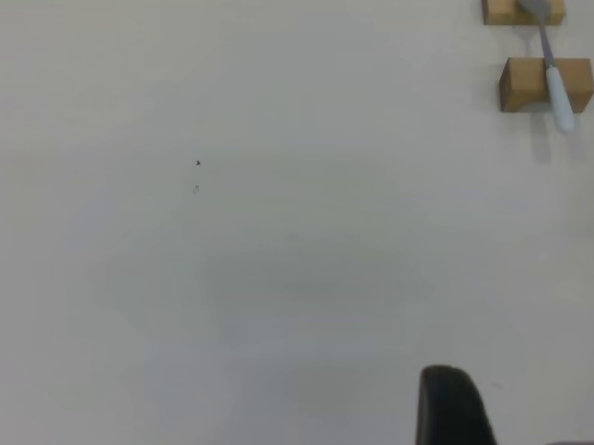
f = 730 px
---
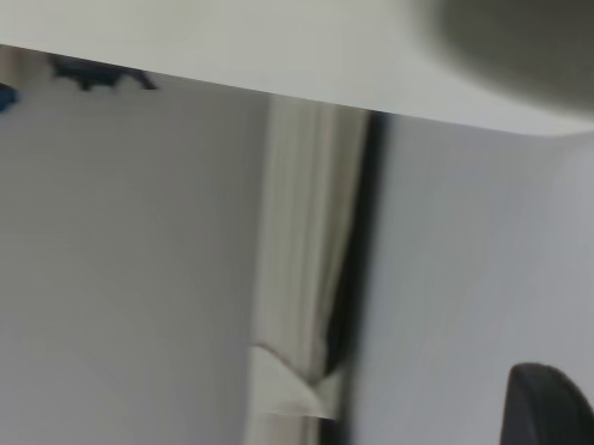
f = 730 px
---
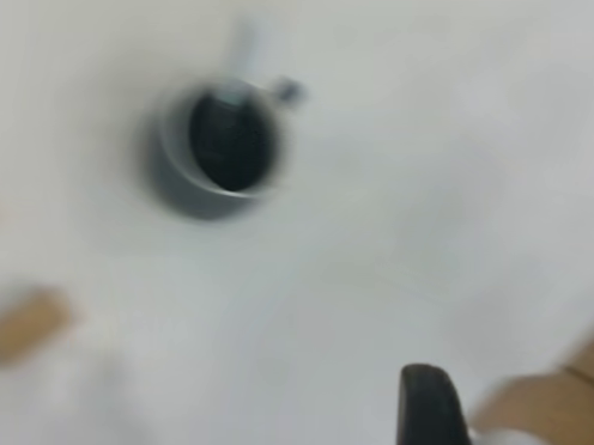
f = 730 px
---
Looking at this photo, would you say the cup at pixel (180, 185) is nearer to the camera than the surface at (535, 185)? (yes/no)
yes

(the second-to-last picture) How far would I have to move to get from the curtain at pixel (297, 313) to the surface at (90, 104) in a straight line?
Roughly 54.3 centimeters.

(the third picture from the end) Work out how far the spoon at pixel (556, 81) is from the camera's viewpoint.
The spoon at pixel (556, 81) sits about 53.4 centimeters away.

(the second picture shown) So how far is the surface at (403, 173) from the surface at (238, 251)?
roughly 47.7 centimeters

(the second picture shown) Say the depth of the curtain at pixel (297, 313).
I'd estimate 114.4 centimeters.

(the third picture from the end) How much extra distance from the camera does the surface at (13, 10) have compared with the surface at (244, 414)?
The gap is 16.2 centimeters.

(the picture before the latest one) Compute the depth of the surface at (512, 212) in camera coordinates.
Around 72.6 centimeters.

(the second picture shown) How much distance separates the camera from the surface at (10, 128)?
130.5 centimeters from the camera.

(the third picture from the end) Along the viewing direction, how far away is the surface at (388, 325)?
49.3 centimeters.

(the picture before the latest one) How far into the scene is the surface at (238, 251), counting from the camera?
139.1 centimeters, roughly.

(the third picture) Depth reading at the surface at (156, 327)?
About 53.1 centimeters.

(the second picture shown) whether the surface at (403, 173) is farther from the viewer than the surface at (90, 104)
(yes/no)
no

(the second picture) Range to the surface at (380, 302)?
Somewhere near 104.8 centimeters.

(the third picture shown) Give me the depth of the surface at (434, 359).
61.2 centimeters, roughly.

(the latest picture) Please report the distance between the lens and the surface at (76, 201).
It's 52.2 centimeters away.

